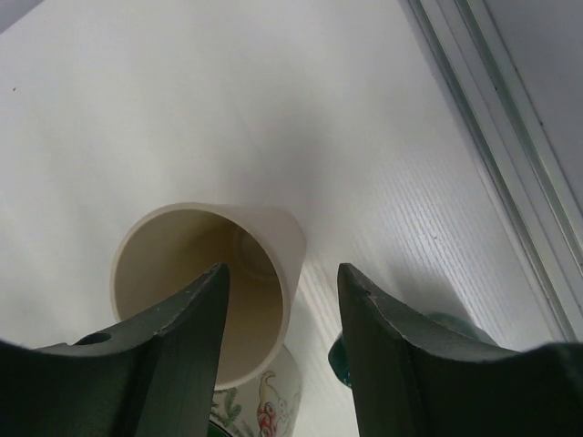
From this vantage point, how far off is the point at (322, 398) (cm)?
About 29.0 centimeters.
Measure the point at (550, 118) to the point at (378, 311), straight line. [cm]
About 22.9 centimeters.
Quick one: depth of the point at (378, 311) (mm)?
About 94 millimeters.
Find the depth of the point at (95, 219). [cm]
About 31.0 centimeters.
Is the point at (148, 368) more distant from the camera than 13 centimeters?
No.
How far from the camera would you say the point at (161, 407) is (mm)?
About 69 millimeters.
